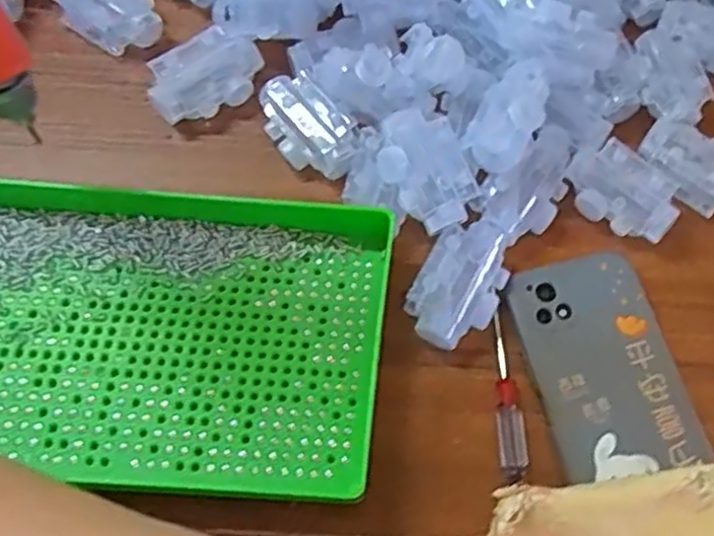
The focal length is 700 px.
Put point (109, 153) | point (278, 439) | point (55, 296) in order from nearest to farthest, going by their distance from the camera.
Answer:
point (278, 439), point (55, 296), point (109, 153)

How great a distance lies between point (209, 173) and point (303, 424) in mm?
168

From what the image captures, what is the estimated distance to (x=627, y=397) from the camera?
1.181 ft

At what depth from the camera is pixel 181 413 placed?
0.37 metres

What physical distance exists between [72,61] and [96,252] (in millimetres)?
155

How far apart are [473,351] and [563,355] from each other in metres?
0.05

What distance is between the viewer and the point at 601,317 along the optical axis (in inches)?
14.89

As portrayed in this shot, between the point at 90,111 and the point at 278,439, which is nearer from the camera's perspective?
the point at 278,439

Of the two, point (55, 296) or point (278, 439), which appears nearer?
point (278, 439)

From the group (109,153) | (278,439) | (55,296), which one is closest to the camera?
(278,439)

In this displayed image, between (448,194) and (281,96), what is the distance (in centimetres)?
12.7

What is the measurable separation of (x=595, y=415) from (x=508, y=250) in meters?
0.10

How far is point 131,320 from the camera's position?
393 mm

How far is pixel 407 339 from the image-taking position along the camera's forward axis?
39.3cm

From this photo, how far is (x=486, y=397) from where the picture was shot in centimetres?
37.3

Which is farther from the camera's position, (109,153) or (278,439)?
(109,153)

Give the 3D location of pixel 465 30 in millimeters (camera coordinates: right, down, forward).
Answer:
(72, -157, 449)

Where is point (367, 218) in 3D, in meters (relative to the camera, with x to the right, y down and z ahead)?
(0.007, -0.027, 0.386)

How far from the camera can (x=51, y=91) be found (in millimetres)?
478

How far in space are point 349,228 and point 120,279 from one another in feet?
0.40

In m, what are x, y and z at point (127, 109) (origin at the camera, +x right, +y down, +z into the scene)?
(-0.139, -0.100, 0.461)

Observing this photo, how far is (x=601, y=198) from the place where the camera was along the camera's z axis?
40.0cm

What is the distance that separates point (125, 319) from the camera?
393 mm
